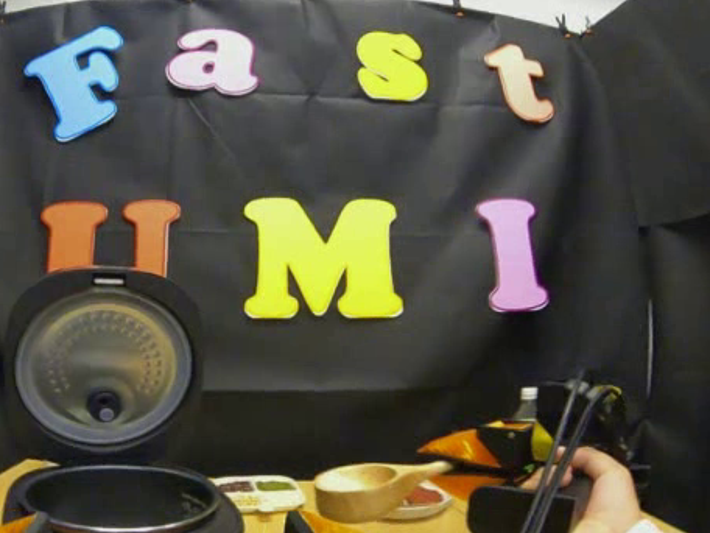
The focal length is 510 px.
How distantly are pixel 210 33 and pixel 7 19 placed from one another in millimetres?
587

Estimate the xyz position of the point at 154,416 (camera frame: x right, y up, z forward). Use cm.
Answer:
(-21.0, -18.6, 48.3)

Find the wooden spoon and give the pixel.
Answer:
(372, 488)

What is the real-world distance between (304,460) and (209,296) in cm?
43.2

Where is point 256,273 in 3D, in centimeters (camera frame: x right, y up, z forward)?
(-19.8, -1.6, 98.5)

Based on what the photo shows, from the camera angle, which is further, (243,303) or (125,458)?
(243,303)

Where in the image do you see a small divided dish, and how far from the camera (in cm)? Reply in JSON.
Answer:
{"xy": [259, 494], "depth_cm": 72.0}

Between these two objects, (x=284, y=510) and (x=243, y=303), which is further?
(x=243, y=303)

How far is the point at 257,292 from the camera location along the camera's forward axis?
3.210 feet

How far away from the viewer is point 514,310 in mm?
1095

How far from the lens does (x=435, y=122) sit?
1.129 m

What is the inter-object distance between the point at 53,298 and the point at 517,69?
4.150 ft

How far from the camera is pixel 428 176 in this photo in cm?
109.9

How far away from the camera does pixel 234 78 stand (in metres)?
1.047

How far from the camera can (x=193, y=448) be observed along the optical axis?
2.914ft

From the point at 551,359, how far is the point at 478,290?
0.828 ft

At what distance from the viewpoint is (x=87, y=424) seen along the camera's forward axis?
45.1 centimetres

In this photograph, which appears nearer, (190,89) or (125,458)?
(125,458)

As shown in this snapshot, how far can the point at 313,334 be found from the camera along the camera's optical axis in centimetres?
99.2
